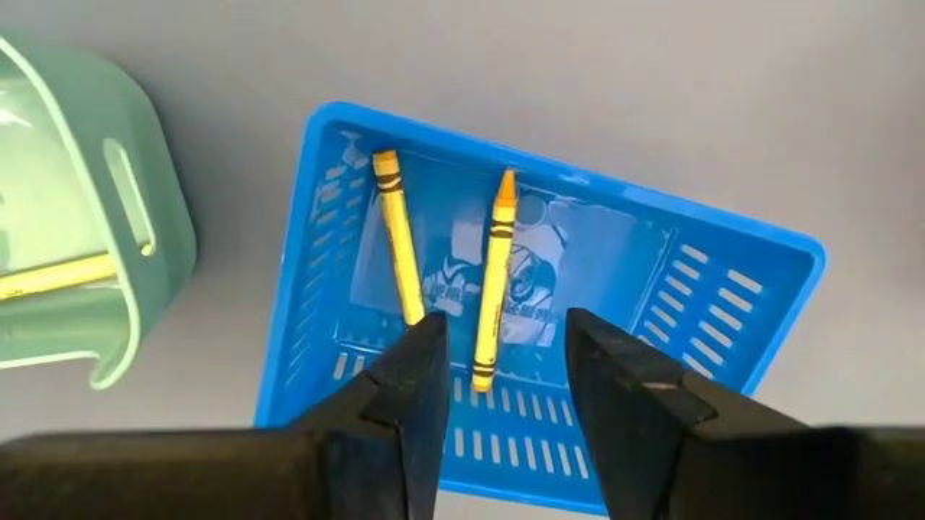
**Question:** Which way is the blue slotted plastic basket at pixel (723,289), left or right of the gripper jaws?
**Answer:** Right

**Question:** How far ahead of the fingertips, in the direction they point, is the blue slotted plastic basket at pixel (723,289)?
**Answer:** About 5.4 cm

